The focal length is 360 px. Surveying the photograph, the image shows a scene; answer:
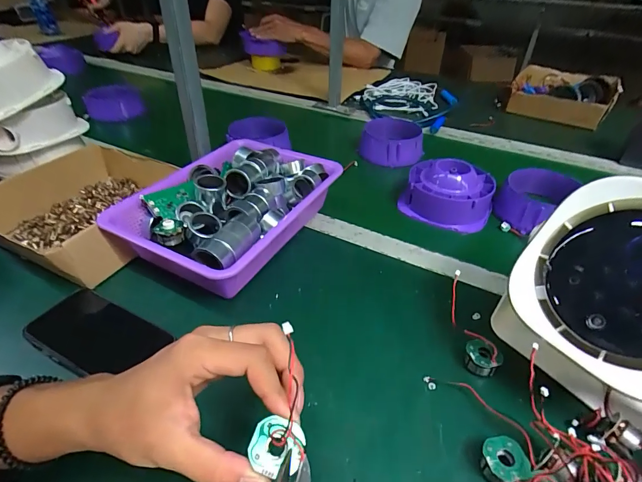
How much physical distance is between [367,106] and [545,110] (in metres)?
0.401

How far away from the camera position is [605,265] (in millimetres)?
277

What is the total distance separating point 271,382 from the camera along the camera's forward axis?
0.720 ft

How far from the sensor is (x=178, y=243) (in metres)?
0.420

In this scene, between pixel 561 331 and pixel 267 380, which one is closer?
pixel 267 380

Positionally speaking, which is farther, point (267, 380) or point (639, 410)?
point (639, 410)

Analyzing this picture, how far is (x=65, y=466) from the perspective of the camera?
0.273m

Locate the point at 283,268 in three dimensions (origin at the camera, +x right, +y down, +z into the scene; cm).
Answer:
(-4.8, 3.5, 46.4)

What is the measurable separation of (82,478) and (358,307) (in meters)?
0.286

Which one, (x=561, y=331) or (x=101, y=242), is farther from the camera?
(x=101, y=242)

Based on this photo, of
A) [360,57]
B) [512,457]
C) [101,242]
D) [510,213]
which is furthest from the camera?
[360,57]

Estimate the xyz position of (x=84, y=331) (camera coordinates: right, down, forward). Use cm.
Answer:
(-25.2, 9.6, 38.5)

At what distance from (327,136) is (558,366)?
0.701m

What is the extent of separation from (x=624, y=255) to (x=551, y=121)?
697mm

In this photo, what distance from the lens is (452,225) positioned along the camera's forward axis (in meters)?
0.547

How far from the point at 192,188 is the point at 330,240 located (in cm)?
19.5

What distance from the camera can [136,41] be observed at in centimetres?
105.6

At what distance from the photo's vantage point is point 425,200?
54.7 centimetres

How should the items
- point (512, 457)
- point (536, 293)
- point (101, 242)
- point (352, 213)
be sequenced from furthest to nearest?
point (352, 213) → point (101, 242) → point (536, 293) → point (512, 457)

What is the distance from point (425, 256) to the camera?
484 mm

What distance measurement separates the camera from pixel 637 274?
0.258 m

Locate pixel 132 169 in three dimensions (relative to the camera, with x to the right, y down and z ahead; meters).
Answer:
(-0.291, -0.111, 0.559)

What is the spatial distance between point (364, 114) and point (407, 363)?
2.119 feet
